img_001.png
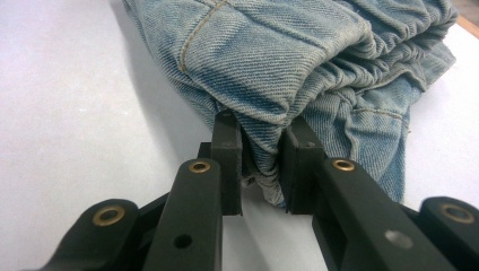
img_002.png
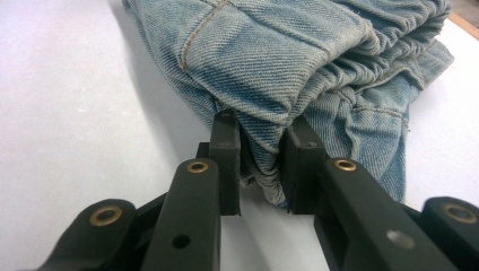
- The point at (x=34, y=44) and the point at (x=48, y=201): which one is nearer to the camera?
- Checking the point at (x=34, y=44) against the point at (x=48, y=201), the one with less depth is the point at (x=48, y=201).
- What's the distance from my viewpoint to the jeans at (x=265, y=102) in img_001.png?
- The distance from the camera to the jeans at (x=265, y=102) in img_001.png is 80mm.
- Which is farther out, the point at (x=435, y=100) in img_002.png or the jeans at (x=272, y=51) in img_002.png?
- Comparing how far the point at (x=435, y=100) in img_002.png and the jeans at (x=272, y=51) in img_002.png are from the camera, the farther is the point at (x=435, y=100) in img_002.png.
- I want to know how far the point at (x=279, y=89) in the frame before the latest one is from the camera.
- The estimated depth of the point at (x=279, y=89) in the frame before the latest one from the camera is 78mm.
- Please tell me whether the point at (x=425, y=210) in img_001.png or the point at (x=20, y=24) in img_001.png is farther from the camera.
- Comparing the point at (x=425, y=210) in img_001.png with the point at (x=20, y=24) in img_001.png, the object at greater depth is the point at (x=20, y=24) in img_001.png.
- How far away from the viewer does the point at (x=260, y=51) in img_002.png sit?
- The point at (x=260, y=51) in img_002.png has a depth from the camera of 81mm.
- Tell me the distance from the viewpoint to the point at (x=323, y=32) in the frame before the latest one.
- Seen from the camera, the point at (x=323, y=32) in the frame before the latest one lies at a depth of 82mm.
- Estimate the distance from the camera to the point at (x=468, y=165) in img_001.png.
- The point at (x=468, y=165) in img_001.png is at a depth of 153mm.
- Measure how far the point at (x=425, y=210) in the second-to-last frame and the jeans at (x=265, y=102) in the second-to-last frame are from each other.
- A string stretched from the point at (x=425, y=210) in the second-to-last frame to the jeans at (x=265, y=102) in the second-to-last frame would measure 52mm.
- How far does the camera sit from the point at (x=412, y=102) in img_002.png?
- The picture puts the point at (x=412, y=102) in img_002.png at a depth of 177mm.
